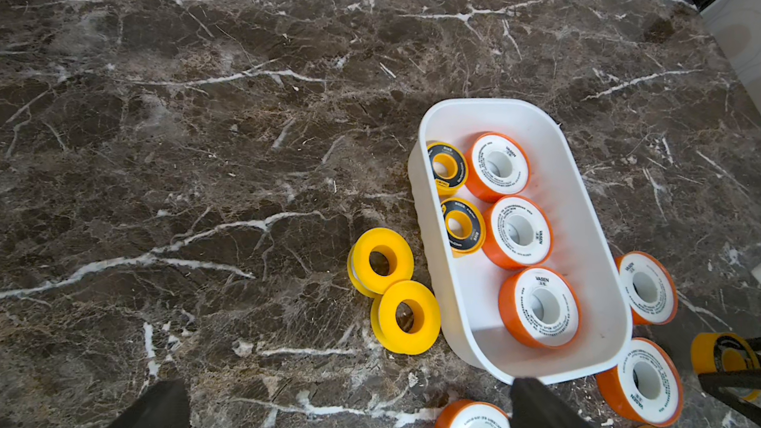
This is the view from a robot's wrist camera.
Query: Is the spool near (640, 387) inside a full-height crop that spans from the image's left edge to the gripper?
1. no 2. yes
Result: 1. no
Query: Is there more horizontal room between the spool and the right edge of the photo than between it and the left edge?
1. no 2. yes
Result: 1. no
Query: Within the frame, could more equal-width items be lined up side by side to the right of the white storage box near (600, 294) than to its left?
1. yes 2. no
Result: 2. no
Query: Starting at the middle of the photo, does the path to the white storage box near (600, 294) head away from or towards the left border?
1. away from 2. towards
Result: 1. away from
